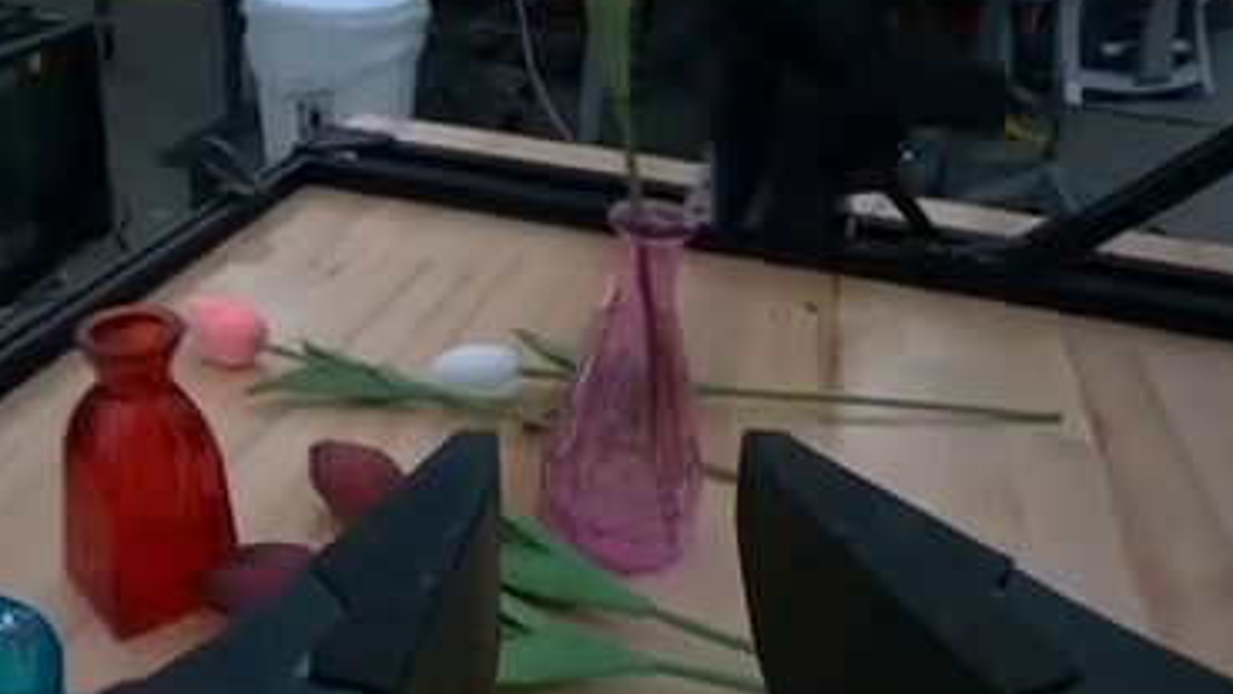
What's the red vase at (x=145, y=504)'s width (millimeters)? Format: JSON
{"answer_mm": 54}
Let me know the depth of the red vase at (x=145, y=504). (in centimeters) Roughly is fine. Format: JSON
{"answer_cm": 39}
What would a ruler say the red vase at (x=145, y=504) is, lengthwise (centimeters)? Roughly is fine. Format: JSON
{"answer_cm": 12}
